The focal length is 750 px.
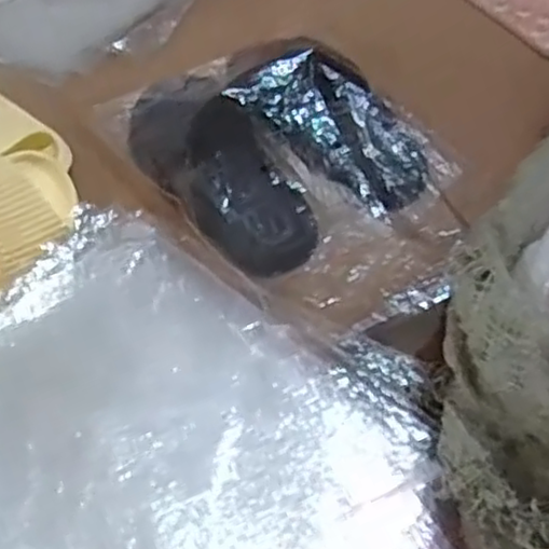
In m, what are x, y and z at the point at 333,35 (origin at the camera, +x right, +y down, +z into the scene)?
(0.072, -0.294, 0.949)

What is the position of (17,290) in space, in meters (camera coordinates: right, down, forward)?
(-0.214, 0.014, 0.613)

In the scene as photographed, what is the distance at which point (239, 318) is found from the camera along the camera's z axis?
0.591 metres

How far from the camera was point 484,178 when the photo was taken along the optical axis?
0.736m

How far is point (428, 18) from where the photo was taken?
923mm

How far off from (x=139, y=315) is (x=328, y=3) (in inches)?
20.52

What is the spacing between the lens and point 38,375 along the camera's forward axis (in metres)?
0.565

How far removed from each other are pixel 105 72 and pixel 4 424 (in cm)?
42.5

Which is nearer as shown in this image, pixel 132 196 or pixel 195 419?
pixel 195 419

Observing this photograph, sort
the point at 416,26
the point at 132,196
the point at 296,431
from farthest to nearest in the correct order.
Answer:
the point at 416,26
the point at 132,196
the point at 296,431

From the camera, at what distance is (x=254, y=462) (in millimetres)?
514

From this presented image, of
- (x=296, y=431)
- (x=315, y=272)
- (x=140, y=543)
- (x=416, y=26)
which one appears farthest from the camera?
(x=416, y=26)

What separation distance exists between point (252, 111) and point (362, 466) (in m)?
0.335

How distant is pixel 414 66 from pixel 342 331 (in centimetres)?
47.0

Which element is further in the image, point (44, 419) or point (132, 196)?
point (132, 196)

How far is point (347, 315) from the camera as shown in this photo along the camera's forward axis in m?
0.621

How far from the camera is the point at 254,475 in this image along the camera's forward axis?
50.8 cm

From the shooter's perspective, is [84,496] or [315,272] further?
[315,272]

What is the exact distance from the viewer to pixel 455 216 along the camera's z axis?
2.202ft

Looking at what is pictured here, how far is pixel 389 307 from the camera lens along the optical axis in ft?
2.040

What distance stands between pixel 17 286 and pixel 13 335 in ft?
0.162

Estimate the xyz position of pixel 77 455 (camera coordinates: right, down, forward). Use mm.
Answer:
(-142, 130, 524)

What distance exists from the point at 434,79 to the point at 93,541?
704 mm
